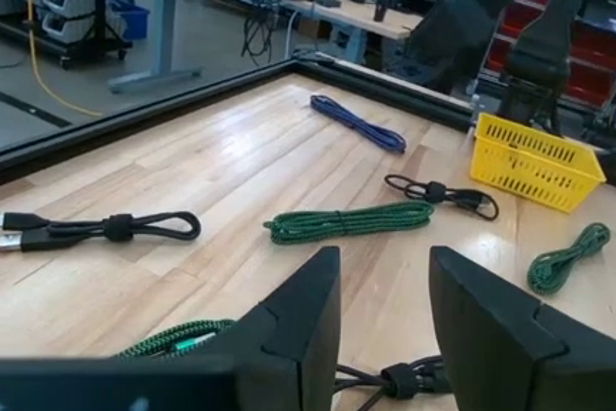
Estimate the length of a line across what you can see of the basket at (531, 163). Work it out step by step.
Actual size: about 14.1 cm
Edge pixels: (475, 145), (596, 185)
Size in the image = sqrt((596 - 475)^2 + (185 - 145)^2) = 127 px
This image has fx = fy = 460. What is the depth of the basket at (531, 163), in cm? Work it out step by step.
Distance = focal length * actual size / size in the image = 460 * 14.1 / 127 = 51.1 cm
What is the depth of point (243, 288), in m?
0.314
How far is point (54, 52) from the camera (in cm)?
281.5
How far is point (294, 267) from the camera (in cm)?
34.6
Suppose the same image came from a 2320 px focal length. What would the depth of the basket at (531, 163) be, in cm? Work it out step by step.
Distance = focal length * actual size / size in the image = 2320 * 14.1 / 127 = 257.6 cm
